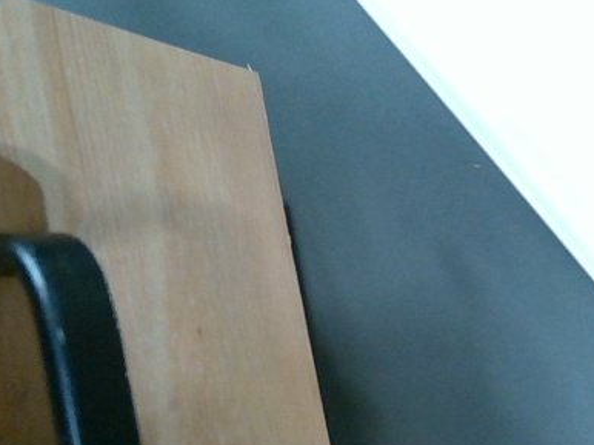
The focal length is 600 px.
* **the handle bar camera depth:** 0.114 meters
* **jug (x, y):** jug not visible
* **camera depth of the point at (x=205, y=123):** 0.239 meters
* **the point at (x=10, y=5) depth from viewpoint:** 0.201 meters
